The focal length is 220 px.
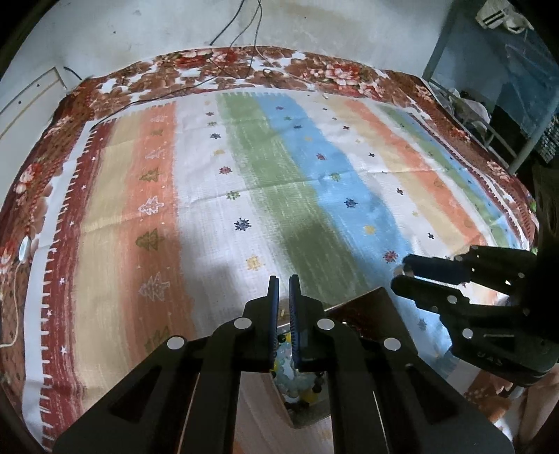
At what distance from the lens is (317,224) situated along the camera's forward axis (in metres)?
0.318

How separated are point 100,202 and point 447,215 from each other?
71.4 centimetres

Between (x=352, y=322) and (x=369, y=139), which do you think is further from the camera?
(x=369, y=139)

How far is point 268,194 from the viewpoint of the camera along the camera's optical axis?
33.4 cm

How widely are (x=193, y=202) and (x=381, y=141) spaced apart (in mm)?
504

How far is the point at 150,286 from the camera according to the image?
8.58 inches

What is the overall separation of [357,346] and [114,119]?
70.6cm

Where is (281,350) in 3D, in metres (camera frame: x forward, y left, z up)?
(0.202, 0.002, -0.127)

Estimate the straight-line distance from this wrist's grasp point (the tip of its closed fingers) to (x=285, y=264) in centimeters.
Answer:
14.3

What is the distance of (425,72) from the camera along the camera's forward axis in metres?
0.924

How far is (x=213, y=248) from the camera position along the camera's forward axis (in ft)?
0.874

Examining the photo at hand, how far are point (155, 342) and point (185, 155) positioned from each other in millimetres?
317

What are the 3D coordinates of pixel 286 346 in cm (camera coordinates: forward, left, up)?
(20.3, -0.4, -12.3)

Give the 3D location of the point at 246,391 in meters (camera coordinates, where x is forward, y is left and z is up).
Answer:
(0.174, 0.037, -0.167)

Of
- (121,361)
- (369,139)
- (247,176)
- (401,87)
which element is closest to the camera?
(121,361)

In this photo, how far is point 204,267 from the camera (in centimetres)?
24.9

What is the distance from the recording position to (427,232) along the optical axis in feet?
1.151

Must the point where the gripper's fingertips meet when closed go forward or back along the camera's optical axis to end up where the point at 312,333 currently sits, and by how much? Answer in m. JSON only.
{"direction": "back", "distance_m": 0.055}

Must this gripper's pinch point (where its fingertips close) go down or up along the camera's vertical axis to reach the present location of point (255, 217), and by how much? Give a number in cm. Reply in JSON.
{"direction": "up", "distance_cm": 5.4}

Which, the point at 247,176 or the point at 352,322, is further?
the point at 247,176

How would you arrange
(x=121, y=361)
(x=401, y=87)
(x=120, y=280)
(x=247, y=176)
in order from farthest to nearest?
(x=401, y=87) → (x=247, y=176) → (x=120, y=280) → (x=121, y=361)

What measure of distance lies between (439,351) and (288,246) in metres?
0.289

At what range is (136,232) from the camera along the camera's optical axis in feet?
0.834

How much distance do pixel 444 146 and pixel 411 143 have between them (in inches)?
11.49

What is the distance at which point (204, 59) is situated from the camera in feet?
2.122

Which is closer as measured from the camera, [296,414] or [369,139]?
[296,414]

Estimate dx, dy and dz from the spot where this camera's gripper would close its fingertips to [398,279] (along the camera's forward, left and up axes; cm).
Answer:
(0.5, -8.3, 0.0)
